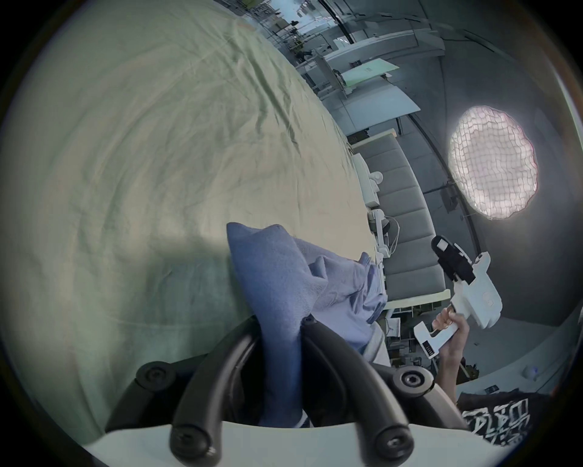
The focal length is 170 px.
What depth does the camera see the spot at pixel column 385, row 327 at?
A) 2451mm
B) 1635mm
B) 1635mm

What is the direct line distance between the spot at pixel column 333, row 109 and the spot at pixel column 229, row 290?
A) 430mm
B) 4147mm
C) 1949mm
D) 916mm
B) 4147mm

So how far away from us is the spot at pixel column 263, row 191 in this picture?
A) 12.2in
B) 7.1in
B) 7.1in

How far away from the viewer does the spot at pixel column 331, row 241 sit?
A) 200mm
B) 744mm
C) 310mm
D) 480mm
C) 310mm

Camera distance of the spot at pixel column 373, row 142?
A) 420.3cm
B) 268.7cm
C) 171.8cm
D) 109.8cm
D) 109.8cm

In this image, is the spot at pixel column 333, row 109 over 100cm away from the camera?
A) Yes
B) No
A) Yes

